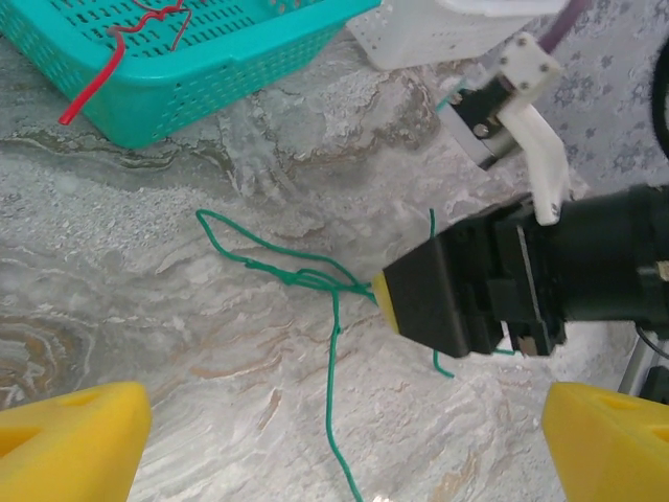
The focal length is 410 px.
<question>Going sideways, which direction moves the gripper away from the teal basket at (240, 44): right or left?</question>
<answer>right</answer>
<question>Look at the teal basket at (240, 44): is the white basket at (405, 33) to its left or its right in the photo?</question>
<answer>right</answer>
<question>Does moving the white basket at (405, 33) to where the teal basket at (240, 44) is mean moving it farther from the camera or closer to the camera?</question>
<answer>closer</answer>
